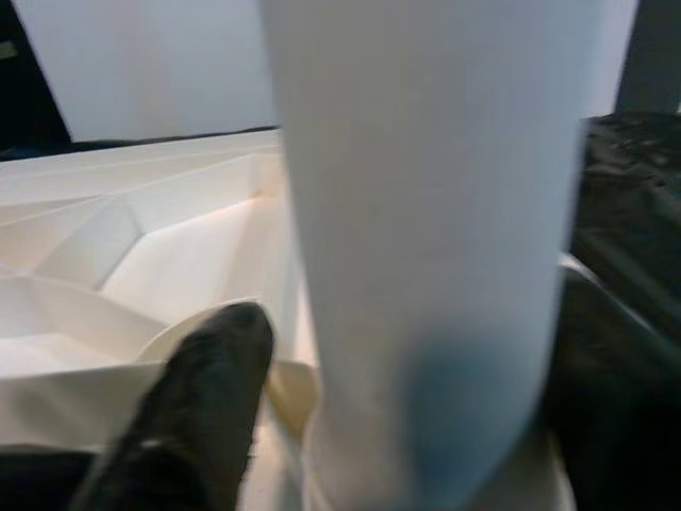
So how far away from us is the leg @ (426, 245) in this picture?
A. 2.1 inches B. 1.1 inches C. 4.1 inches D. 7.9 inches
A. 2.1 inches
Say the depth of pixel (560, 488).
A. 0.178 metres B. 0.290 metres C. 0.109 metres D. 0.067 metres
D. 0.067 metres
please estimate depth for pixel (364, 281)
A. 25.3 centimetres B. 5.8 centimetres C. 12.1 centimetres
B. 5.8 centimetres
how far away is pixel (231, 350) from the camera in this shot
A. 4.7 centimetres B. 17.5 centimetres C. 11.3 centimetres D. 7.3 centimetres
D. 7.3 centimetres
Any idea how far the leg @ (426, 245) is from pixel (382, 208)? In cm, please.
0.7 centimetres
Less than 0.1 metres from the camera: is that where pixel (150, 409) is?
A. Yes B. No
A. Yes
